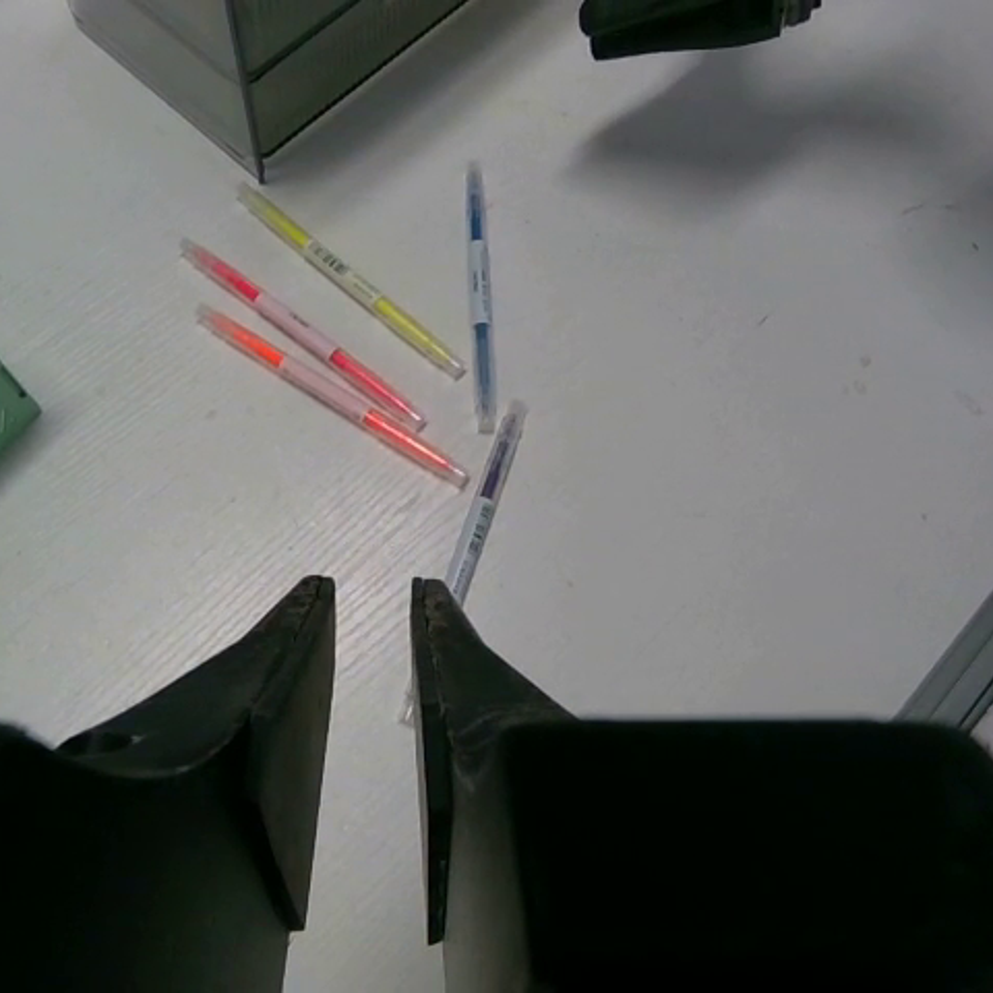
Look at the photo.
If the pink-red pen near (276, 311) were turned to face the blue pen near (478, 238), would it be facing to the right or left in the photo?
Right.
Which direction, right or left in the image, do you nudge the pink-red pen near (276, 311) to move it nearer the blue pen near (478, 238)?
Right.
